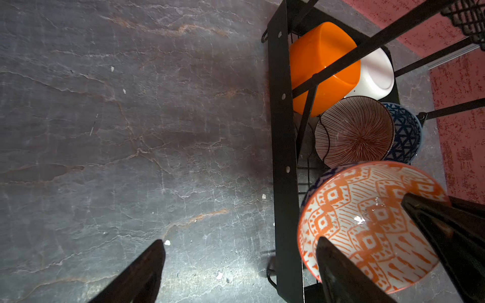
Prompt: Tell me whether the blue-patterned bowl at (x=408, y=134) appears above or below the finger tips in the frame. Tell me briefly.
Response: The blue-patterned bowl at (x=408, y=134) appears above the finger tips in the frame.

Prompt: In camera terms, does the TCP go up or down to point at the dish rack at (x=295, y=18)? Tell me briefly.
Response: Needs to go up.

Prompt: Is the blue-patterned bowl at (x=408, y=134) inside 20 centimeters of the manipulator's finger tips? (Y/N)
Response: N

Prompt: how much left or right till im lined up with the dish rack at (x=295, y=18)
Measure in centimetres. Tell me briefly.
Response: It comes to 7.7 centimeters to the right.

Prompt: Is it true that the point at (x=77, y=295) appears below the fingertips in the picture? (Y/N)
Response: Y.

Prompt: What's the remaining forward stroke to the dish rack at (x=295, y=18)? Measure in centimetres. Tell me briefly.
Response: Close to 22.6 centimeters.

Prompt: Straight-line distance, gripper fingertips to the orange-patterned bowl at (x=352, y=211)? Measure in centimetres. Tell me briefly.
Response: 14.8 centimeters, roughly.

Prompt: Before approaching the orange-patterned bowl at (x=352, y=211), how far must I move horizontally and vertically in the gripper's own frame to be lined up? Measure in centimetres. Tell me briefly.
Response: Shift 12.0 centimeters to the right and 4.9 centimeters down.

